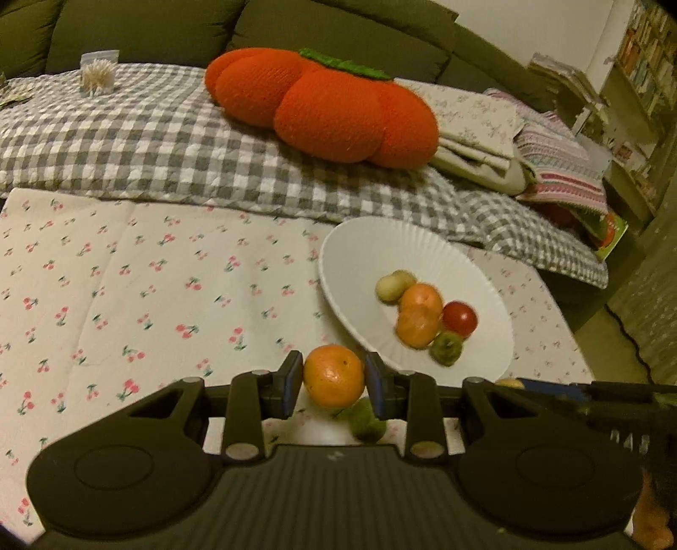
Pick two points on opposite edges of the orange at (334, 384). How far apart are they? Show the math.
Actual span ≈ 3.4 cm
Opposite edges: (331, 344), (336, 411)
Apparent span = √((336 - 331)² + (411 - 344)²) = 67 px
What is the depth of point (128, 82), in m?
0.411
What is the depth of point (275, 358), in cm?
22.7
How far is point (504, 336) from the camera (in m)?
0.284
